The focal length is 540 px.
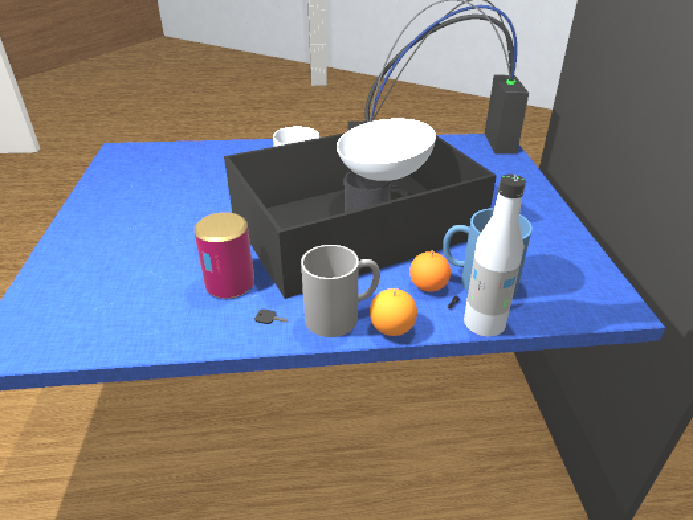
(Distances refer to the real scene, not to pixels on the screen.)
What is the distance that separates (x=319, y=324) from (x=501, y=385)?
97.8 cm

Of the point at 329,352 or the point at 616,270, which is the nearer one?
the point at 329,352

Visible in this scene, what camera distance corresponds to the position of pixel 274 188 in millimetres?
1000

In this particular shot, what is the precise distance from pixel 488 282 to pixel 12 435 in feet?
4.40

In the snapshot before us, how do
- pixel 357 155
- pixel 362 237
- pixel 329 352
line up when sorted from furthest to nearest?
pixel 357 155 → pixel 362 237 → pixel 329 352

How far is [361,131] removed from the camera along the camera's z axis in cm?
99.0

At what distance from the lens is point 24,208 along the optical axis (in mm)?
2323

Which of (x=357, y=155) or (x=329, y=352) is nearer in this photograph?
(x=329, y=352)

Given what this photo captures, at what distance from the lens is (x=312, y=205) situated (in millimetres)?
1023

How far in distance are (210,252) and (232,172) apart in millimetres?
193

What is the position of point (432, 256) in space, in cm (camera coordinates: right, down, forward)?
(12.9, -0.6, 80.0)

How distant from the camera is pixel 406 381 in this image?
1.56 meters

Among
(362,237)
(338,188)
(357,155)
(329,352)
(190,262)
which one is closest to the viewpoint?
(329,352)

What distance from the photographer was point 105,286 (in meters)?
0.84

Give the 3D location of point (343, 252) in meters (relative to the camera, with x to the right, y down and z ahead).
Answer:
(-0.004, -0.011, 0.745)

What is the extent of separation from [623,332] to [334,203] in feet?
1.79

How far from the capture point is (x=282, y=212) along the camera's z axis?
1004mm

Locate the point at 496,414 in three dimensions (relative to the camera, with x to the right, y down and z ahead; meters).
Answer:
(0.409, 0.423, 1.463)

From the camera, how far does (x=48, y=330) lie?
30.14 inches

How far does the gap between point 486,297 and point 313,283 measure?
0.753 feet

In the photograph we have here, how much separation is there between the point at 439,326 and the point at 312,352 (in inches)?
7.25

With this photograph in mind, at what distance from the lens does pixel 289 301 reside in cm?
81.1
